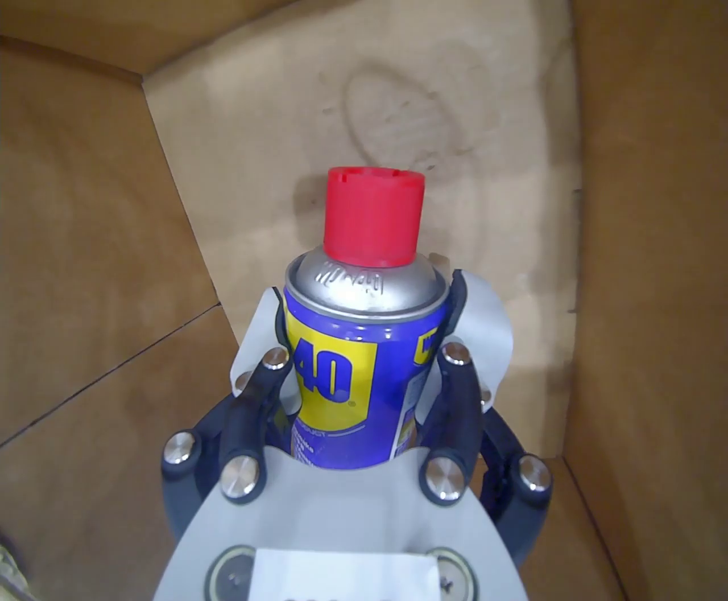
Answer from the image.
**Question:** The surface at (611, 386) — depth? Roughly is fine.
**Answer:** 11 centimetres

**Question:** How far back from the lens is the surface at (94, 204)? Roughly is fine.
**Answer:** 12 centimetres

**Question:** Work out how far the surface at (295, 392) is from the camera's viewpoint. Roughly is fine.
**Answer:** 9 centimetres

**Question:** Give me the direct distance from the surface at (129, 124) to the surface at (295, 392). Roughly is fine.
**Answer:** 17 centimetres

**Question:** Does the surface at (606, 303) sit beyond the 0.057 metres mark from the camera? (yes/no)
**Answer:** yes

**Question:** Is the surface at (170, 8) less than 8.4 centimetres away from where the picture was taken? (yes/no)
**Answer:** no

